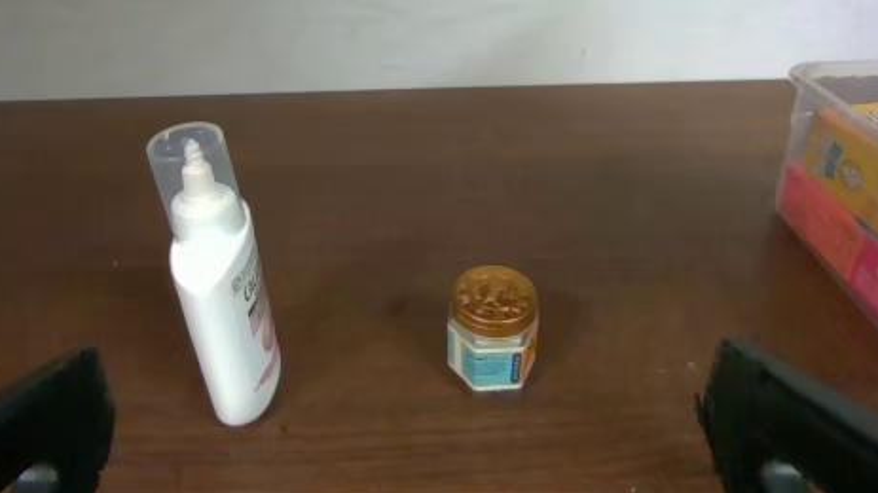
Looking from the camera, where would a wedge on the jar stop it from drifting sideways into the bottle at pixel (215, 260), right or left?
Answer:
left
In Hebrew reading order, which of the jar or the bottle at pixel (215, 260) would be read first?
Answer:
the jar
